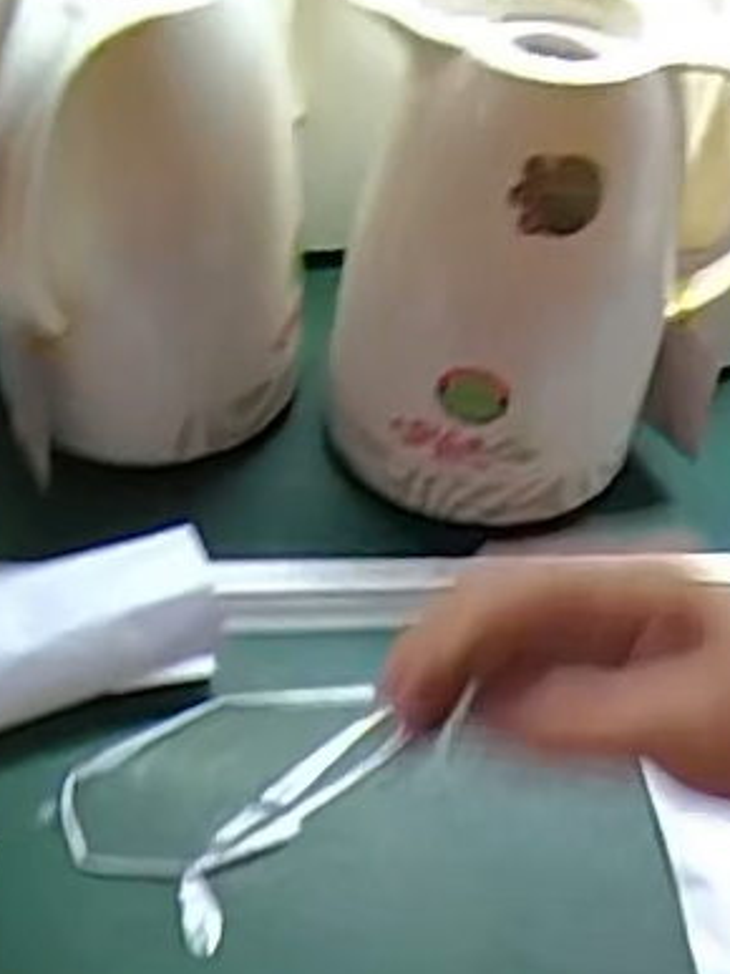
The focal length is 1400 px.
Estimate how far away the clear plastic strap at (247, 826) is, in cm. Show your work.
Edges: (393, 711), (182, 941)
True size ≈ 13.6 cm
Apparent size = sqrt((393 - 182)^2 + (941 - 711)^2) = 312 px
Depth = focal length * true size / apparent size = 1400 * 13.6 / 312 = 61.0 cm
